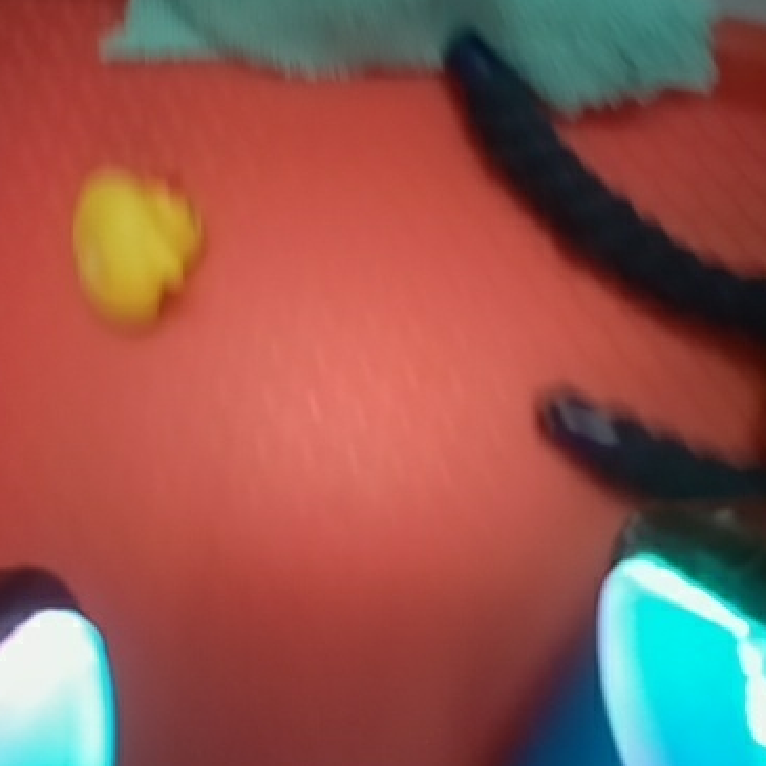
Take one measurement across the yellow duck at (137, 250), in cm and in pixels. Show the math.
Physical span ≈ 2.9 cm
Edges: (72, 230), (193, 268)
Span in pixels = √((193 - 72)² + (268 - 230)²) = 127 px
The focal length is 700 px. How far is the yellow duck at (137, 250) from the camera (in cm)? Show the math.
Depth = focal length × physical span / span in pixels = 700 × 2.9 / 127 = 16.0 cm
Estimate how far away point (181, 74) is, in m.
0.190
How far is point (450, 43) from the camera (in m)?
0.181
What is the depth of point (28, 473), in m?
0.169
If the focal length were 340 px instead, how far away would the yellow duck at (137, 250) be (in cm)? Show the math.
Depth = focal length × physical span / span in pixels = 340 × 2.9 / 127 = 7.8 cm
